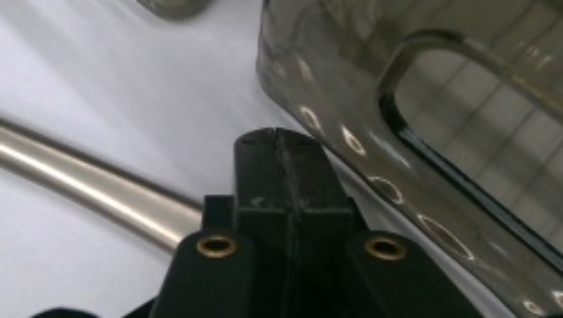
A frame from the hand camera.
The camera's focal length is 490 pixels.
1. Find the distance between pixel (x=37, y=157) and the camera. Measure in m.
Roughly 0.112 m.
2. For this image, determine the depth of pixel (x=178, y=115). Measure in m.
Roughly 0.124 m.
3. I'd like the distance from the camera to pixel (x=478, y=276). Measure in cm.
Roughly 11.8 cm.
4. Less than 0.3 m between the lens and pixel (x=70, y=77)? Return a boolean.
True
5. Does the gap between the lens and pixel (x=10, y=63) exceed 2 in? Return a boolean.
True
